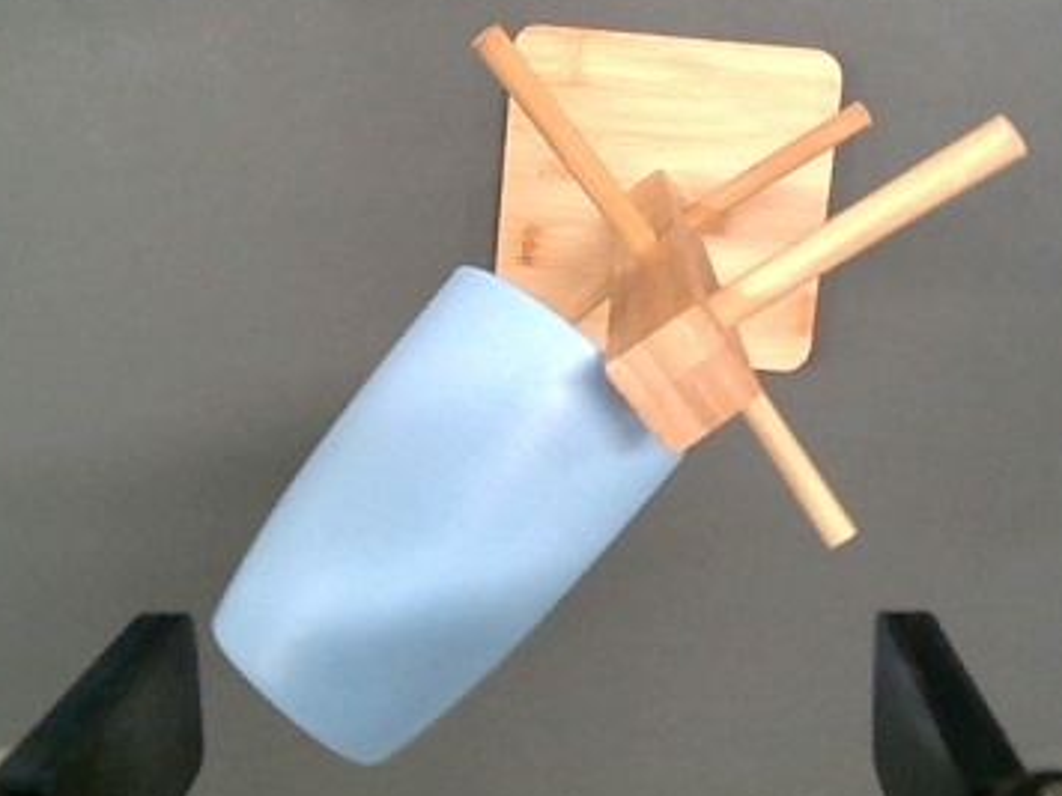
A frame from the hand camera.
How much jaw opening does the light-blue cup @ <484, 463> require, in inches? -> 2.7 in.
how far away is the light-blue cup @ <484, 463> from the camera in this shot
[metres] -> 0.264 m.
